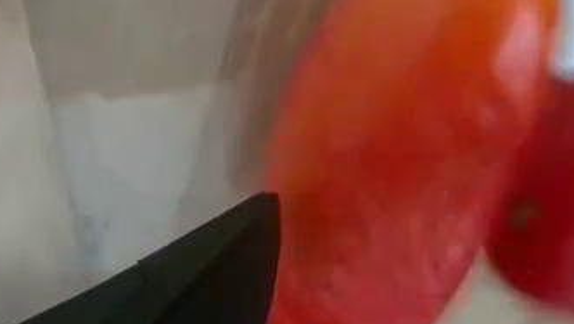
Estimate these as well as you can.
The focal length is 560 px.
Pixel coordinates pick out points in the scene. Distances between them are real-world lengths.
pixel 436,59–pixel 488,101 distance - 0.5 in.
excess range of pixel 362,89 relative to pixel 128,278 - 1.4 in.
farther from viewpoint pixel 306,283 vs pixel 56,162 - Pixel 56,162.
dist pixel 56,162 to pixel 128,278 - 3.7 in.
